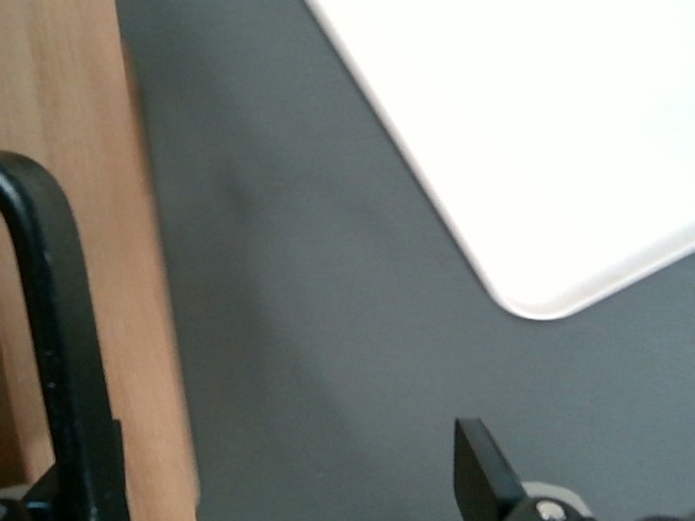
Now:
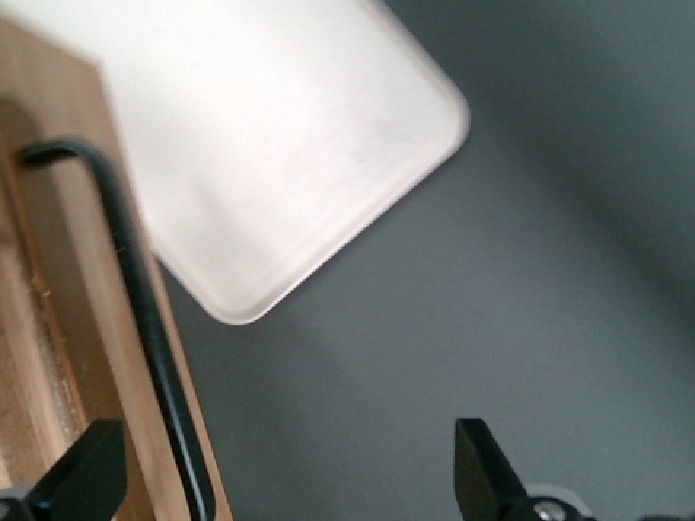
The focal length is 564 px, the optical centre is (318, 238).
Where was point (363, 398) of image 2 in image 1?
[668, 439]
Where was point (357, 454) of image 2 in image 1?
[640, 505]
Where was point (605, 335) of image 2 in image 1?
out of view
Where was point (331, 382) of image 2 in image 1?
[630, 411]
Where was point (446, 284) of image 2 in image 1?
out of view
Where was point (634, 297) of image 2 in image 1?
out of view
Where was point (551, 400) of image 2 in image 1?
out of view
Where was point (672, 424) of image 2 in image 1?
out of view
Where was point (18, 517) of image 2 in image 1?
on the gripper
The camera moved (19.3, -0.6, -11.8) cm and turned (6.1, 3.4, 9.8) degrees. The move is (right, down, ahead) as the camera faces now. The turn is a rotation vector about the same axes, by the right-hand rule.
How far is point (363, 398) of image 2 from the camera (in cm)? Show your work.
Match in image 1: (668, 439)
Lens distortion: small
Without the rotation = (668, 439) rotated by (-6.1, -3.4, -9.8) degrees = (669, 439)
Disparity in x = 669 - 363 = 306 px
Pixels from centre = 669 - 318 = 351 px
Depth = (focal length * move right - pixels from centre * move ahead) / disparity = (564 * 19.3 - 351 * (-11.8)) / 306 = (10885.2 - (-4141.8)) / 306 = 15027 / 306 = 49.1 cm
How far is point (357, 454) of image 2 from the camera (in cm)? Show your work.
Match in image 1: (640, 505)
Lens distortion: small
Without the rotation = (640, 505) rotated by (-6.1, -3.4, -9.8) degrees = (658, 513)
Disparity in x = 658 - 357 = 301 px
Pixels from centre = 658 - 318 = 340 px
Depth = (focal length * move right - pixels from centre * move ahead) / disparity = (564 * 19.3 - 340 * (-11.8)) / 301 = (10885.2 - (-4012)) / 301 = 14897.2 / 301 = 49.5 cm
